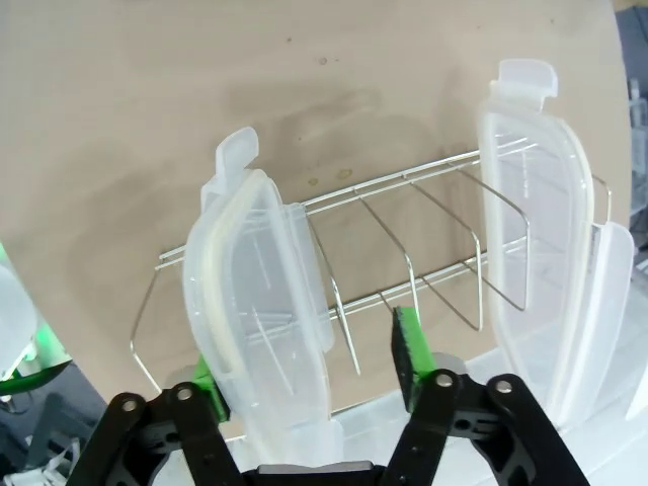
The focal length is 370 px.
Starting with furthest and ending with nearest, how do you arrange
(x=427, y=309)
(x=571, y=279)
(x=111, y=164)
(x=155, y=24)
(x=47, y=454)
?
1. (x=47, y=454)
2. (x=427, y=309)
3. (x=111, y=164)
4. (x=155, y=24)
5. (x=571, y=279)

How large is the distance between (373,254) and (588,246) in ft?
0.556

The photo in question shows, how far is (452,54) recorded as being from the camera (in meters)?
0.231

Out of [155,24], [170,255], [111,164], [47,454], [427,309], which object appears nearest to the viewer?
[155,24]

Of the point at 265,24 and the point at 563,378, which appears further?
the point at 265,24

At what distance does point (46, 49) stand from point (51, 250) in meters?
0.164

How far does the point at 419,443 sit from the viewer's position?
3.00 inches

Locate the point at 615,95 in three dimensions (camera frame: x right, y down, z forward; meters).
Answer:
(0.281, -0.150, 0.257)

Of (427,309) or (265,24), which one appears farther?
(427,309)

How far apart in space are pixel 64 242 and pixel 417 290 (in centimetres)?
29.7

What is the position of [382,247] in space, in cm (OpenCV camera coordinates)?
(4.2, -0.1, 28.1)

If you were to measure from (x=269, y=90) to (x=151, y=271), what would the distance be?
0.534 ft

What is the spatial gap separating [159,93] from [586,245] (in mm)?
266

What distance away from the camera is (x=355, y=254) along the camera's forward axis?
0.280 meters

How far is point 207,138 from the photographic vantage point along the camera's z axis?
0.772 feet

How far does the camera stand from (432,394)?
0.094 m

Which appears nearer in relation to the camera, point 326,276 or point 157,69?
point 157,69

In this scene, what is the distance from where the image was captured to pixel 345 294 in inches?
11.49

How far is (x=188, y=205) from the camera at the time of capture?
0.250 meters

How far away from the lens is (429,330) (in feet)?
1.048

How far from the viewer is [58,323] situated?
0.877 feet

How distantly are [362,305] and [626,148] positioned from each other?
318 millimetres

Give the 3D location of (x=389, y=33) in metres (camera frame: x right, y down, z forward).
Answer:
(0.043, -0.149, 0.222)
